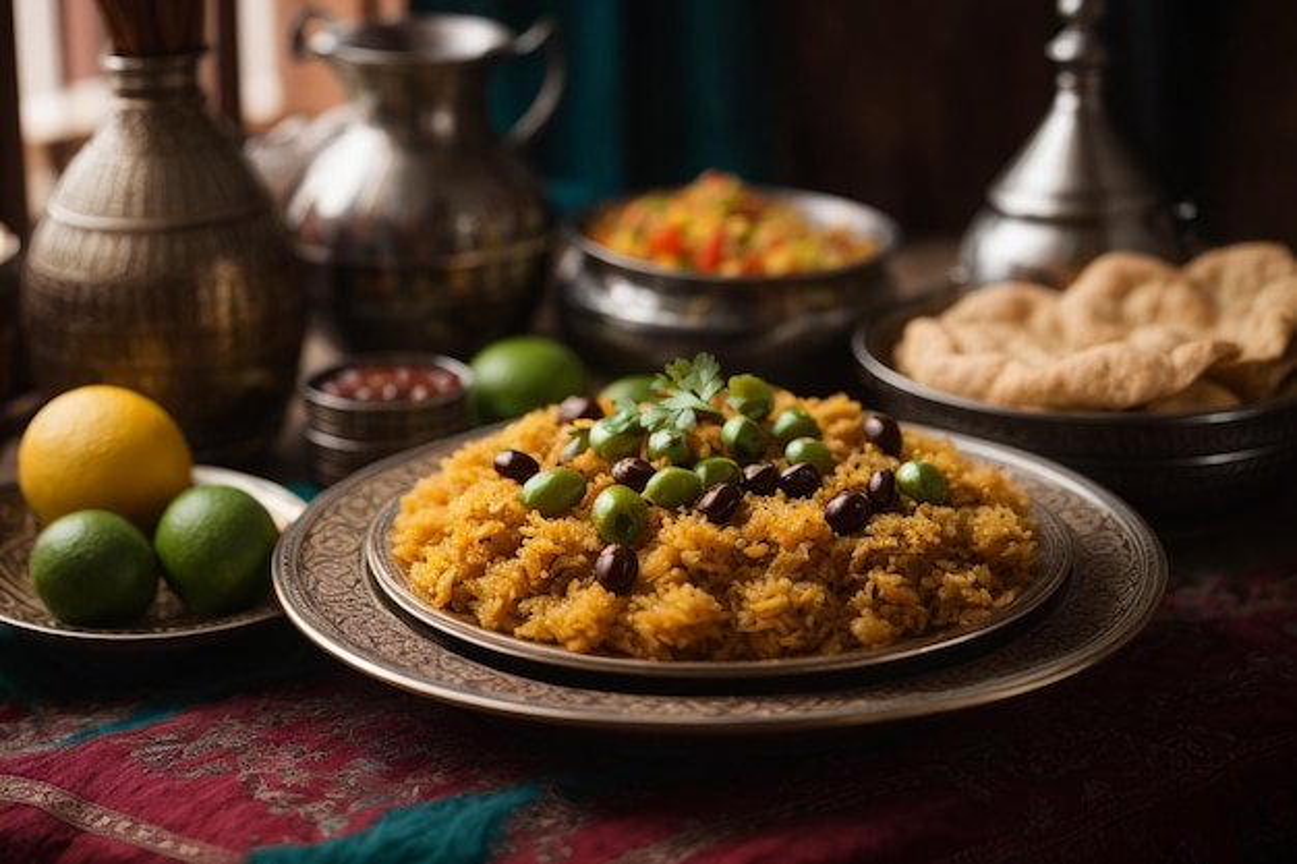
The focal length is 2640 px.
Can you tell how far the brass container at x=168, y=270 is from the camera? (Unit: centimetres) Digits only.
123.9
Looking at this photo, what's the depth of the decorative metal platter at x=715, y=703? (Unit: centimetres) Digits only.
96.3
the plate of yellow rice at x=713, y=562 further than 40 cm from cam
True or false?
true
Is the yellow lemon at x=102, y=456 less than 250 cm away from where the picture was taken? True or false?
true
